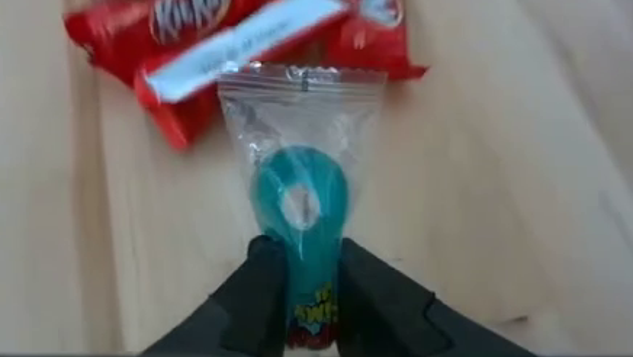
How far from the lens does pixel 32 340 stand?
12.8cm

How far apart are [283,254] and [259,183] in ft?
0.063

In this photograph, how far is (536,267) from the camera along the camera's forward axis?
15.9 centimetres

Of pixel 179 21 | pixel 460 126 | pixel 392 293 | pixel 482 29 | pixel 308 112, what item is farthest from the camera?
pixel 482 29

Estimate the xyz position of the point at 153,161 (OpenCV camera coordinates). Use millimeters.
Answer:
(-57, -6, 157)

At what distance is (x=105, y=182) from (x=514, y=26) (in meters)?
0.175

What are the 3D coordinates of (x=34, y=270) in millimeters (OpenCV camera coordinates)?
(-87, 29, 136)

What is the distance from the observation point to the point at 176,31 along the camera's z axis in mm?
159

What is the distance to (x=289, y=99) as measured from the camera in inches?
5.39

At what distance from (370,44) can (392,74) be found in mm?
14

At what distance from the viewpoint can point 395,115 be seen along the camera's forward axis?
178mm

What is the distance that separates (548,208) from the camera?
169 millimetres

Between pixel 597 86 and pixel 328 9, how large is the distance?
0.112 meters

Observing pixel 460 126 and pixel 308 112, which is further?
pixel 460 126

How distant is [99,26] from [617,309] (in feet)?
0.626

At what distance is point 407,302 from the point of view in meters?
0.075

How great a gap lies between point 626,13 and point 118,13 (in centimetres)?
21.1

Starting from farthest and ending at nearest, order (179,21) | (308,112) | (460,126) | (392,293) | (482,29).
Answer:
(482,29) → (460,126) → (179,21) → (308,112) → (392,293)

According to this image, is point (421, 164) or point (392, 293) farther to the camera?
point (421, 164)

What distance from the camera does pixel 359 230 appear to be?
0.156 m

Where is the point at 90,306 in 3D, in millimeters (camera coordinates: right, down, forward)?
(-68, 38, 134)

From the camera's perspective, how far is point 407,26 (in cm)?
19.8
